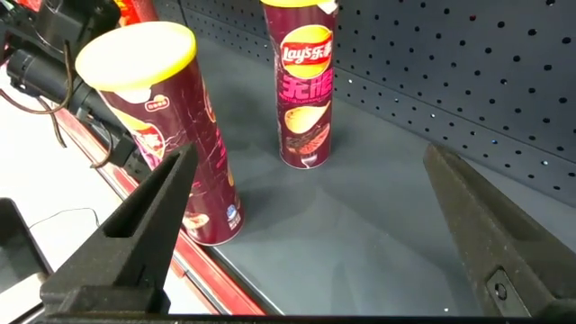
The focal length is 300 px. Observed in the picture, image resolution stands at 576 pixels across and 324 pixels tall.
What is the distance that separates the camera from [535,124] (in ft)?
0.985

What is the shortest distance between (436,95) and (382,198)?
0.460 ft

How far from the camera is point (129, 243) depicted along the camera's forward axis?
0.074 m

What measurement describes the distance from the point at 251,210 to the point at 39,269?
0.339 metres

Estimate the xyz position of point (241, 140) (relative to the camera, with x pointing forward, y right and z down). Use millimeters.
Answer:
(413, -63, -30)

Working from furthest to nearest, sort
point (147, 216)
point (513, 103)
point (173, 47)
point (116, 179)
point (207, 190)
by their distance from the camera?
1. point (116, 179)
2. point (513, 103)
3. point (207, 190)
4. point (173, 47)
5. point (147, 216)

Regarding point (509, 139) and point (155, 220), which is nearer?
point (155, 220)

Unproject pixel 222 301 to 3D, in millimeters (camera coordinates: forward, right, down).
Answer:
(294, -63, 138)

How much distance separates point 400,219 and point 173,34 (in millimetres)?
273

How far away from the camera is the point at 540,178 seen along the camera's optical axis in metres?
0.327

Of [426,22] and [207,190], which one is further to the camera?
[426,22]

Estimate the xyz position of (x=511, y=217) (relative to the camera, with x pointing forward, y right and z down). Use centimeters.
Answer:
(8.2, 6.2, 1.5)

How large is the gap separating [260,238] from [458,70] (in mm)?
277

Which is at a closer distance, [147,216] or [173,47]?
[147,216]

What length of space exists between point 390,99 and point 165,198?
36.7 centimetres

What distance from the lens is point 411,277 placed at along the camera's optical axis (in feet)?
0.909

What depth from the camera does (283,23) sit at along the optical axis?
0.231 metres

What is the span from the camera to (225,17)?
1.783ft

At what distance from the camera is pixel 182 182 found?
104mm

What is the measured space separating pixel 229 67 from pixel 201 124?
14.79 inches

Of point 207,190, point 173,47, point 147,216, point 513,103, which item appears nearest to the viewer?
point 147,216

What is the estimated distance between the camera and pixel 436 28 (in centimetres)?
30.8

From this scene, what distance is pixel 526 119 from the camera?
0.990 feet
